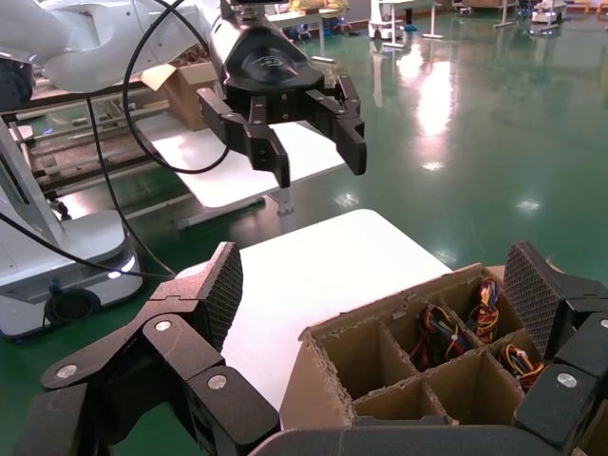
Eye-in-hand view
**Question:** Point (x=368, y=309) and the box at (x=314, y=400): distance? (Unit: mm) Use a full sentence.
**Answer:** In the real scene, point (x=368, y=309) and the box at (x=314, y=400) are separated by 121mm, point to point.

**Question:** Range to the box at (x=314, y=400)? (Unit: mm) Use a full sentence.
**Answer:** The z-distance from the camera to the box at (x=314, y=400) is 442mm.

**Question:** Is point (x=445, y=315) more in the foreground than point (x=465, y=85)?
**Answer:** Yes

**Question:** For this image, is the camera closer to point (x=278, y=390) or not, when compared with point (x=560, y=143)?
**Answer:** Yes

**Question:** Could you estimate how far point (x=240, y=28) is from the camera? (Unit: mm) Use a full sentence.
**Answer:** The depth of point (x=240, y=28) is 373mm.

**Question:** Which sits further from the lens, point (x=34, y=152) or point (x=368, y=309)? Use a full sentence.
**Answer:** Measured from the camera, the farther of point (x=368, y=309) and point (x=34, y=152) is point (x=34, y=152).

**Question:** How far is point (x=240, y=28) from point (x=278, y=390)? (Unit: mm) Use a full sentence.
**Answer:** The segment joining point (x=240, y=28) and point (x=278, y=390) has a length of 590mm.

